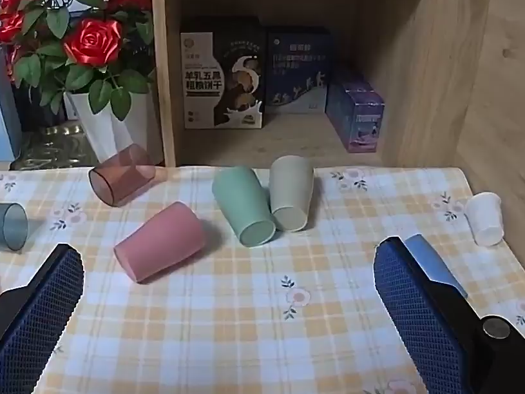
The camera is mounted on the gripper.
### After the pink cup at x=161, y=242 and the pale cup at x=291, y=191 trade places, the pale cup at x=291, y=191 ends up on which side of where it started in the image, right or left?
Left.

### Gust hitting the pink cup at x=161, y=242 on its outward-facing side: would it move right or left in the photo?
Right.

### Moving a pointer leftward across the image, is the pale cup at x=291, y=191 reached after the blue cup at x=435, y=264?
Yes.

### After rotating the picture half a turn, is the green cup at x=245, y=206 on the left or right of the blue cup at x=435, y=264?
Right.

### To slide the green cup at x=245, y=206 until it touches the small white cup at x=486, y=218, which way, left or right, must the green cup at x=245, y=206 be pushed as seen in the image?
Right.

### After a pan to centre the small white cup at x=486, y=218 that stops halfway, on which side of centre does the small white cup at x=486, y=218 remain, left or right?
Right.

